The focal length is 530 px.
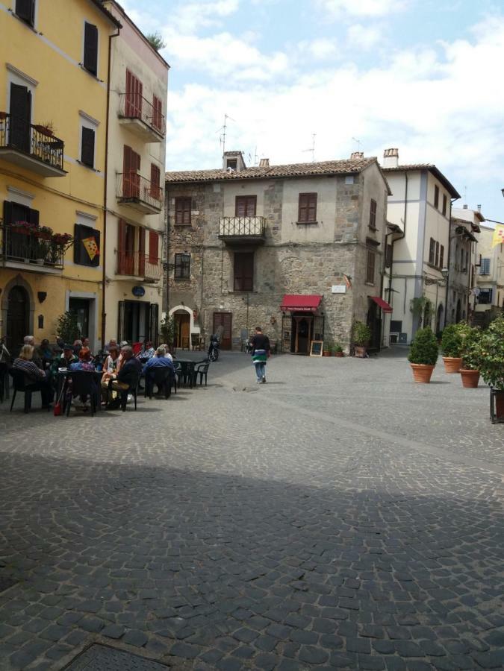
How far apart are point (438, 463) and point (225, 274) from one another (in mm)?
24385

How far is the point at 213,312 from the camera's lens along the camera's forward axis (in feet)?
101

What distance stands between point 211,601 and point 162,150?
75.0 ft

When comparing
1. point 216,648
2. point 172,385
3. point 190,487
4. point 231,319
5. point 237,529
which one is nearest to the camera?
point 216,648

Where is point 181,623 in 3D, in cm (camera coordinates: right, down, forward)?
(-42, 174, 318)

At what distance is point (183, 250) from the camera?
3138 cm

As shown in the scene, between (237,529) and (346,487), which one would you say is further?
(346,487)

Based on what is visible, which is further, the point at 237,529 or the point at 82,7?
the point at 82,7

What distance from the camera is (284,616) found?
3.27 m

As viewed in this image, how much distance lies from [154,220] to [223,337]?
372 inches

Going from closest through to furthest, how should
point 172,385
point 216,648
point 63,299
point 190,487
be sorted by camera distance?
1. point 216,648
2. point 190,487
3. point 172,385
4. point 63,299

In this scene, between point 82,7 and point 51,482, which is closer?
point 51,482

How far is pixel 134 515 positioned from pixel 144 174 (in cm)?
1954

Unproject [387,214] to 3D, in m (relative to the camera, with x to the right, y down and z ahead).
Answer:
(9.18, -8.24, 35.91)

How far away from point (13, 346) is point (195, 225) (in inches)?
702

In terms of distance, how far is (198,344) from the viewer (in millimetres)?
30922

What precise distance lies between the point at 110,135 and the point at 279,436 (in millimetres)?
15053

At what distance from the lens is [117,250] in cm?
2003

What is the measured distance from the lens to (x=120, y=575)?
3.75 metres

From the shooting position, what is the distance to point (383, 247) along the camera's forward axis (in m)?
32.3

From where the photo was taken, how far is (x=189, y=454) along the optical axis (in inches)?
284

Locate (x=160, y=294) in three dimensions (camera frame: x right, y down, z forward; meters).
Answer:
(-4.17, -1.86, 24.20)

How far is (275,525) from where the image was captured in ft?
15.5
